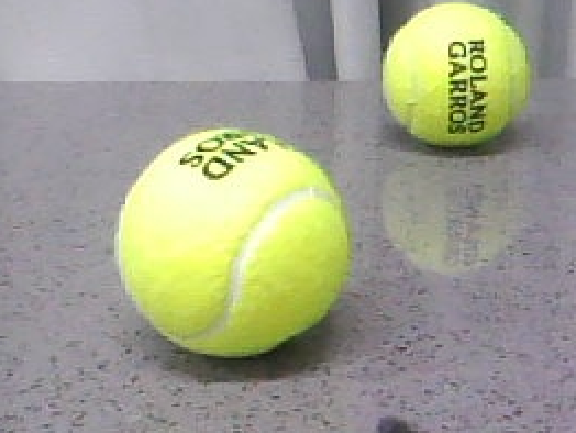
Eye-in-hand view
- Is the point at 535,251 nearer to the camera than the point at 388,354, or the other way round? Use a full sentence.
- Between the point at 388,354 and the point at 535,251, the one more in the foreground is the point at 388,354.
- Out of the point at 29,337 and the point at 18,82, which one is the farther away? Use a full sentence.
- Between the point at 29,337 and the point at 18,82, the object deeper in the scene is the point at 18,82.
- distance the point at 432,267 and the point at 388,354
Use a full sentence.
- Measured in 3D, the distance from the point at 432,267 to the point at 388,354 is 0.068 metres.
